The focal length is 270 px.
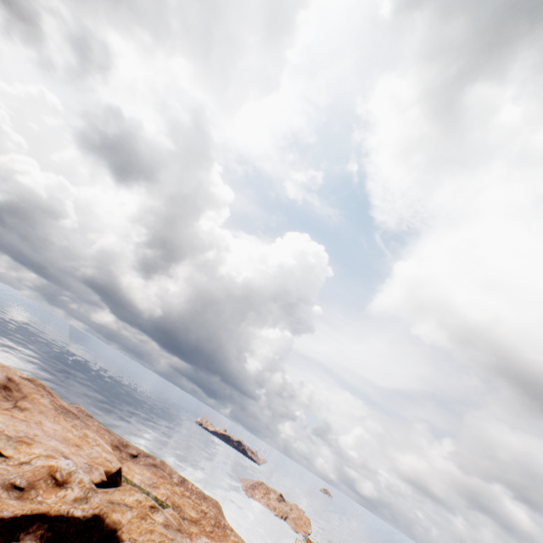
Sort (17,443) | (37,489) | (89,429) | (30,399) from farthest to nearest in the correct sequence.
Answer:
(89,429) → (30,399) → (17,443) → (37,489)

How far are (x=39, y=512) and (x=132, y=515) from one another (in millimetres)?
7159

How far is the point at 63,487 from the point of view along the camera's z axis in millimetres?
19828

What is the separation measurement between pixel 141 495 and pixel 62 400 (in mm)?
18993

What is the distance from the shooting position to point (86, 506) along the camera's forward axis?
63.1 feet

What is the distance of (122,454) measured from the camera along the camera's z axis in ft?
125

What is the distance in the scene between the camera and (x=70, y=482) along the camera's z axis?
20.4 m

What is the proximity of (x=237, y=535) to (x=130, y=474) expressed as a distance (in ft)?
62.9

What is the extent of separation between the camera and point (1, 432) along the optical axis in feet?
71.8

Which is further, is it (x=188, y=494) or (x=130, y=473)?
(x=188, y=494)

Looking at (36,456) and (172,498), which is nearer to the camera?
(36,456)

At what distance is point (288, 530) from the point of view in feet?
262

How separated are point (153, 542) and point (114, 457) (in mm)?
15505

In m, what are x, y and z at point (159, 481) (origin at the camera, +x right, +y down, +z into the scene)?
(-16.02, 29.92, 38.69)

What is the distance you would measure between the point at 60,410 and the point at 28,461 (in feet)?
41.6

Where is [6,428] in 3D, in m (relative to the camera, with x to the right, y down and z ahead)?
(-22.03, 13.08, 22.56)

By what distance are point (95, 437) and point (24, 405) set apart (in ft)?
30.0

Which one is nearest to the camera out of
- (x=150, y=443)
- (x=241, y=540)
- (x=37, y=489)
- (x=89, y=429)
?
(x=37, y=489)

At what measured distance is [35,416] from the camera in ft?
91.6

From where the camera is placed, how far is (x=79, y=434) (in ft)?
101

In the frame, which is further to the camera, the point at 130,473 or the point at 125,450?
the point at 125,450

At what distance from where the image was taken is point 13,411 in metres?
26.3

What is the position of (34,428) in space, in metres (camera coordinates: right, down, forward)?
(-22.42, 14.80, 25.67)
